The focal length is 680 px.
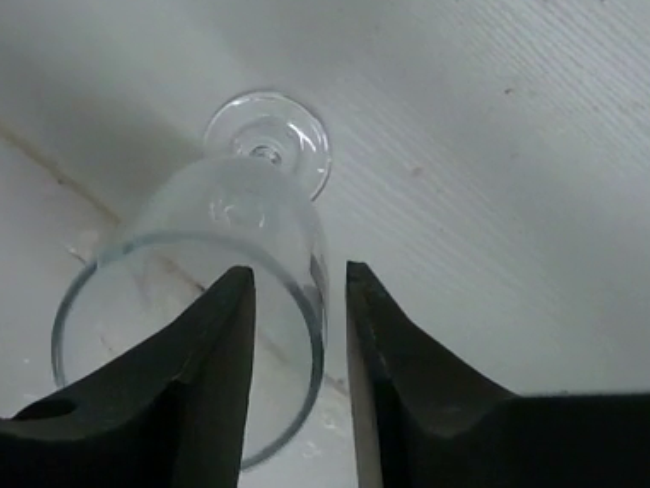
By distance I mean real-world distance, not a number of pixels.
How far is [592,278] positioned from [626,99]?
9.5 centimetres

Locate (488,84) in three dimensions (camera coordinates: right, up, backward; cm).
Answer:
(8.1, 7.9, -32.6)

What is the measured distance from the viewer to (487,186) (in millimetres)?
342

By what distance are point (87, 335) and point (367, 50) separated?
8.11 inches

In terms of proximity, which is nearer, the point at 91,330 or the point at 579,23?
the point at 579,23

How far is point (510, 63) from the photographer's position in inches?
12.75

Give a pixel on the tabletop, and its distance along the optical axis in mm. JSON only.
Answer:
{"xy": [591, 111], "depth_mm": 332}

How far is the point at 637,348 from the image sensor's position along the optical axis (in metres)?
0.37

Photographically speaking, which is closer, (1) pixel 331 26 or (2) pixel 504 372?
(1) pixel 331 26

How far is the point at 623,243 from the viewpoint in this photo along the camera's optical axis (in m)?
0.35

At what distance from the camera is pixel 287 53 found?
1.048 ft

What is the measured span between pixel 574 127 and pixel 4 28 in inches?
11.14

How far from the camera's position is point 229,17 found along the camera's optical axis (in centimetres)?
31.4

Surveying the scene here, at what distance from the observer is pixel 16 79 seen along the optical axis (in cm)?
32.0

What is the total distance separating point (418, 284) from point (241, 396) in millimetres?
236

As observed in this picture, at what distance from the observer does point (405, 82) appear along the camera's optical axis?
32.5 centimetres

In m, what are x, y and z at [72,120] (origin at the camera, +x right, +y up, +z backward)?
(-0.124, 0.061, -0.326)

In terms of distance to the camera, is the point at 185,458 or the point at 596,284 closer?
the point at 185,458
